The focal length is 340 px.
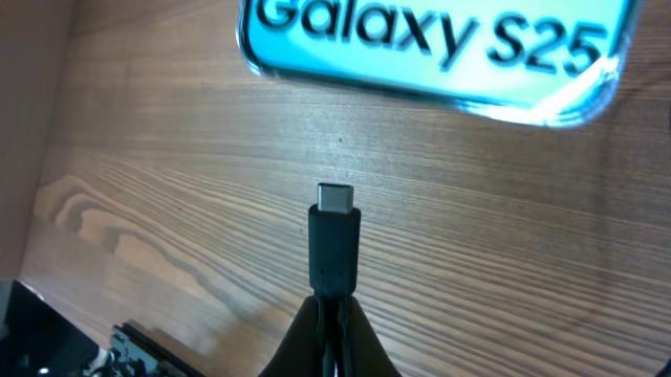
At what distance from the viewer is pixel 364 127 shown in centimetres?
33.5

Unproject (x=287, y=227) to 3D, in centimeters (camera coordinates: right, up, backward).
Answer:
(-4.8, -4.3, -36.7)

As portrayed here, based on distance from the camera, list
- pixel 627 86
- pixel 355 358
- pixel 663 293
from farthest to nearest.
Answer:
1. pixel 627 86
2. pixel 663 293
3. pixel 355 358

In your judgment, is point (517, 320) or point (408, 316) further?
point (408, 316)

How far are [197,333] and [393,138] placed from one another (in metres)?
0.333

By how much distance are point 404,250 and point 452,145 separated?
0.331 feet

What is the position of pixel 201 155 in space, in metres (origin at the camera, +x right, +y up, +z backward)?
(-0.173, 0.043, -0.451)

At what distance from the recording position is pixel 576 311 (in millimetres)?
235

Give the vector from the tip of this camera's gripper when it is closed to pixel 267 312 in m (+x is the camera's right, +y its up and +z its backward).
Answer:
(-0.069, -0.100, -0.272)

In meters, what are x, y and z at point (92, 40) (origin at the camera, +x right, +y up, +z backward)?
(-0.463, 0.286, -0.652)

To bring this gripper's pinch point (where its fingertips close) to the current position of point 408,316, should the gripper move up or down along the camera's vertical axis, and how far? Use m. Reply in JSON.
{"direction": "down", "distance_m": 0.077}

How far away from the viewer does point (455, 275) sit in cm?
27.8

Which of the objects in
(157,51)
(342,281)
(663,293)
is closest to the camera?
(342,281)

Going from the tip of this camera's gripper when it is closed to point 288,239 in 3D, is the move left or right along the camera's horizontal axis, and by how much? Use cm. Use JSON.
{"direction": "left", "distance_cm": 4.6}

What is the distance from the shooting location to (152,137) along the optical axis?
0.513m

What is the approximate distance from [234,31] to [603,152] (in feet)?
1.395

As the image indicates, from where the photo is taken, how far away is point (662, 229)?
0.219 meters

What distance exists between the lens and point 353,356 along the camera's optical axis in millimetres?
62

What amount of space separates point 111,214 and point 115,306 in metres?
0.144

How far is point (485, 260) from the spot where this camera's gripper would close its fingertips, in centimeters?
21.3

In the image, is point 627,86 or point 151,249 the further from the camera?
point 151,249

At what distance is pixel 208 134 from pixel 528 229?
0.383 m

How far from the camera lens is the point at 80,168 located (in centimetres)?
61.4

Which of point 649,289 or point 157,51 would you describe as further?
point 157,51

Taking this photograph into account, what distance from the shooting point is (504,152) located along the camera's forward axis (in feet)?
0.886

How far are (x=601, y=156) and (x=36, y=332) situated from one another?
2.529 meters

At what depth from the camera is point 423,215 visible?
297 mm
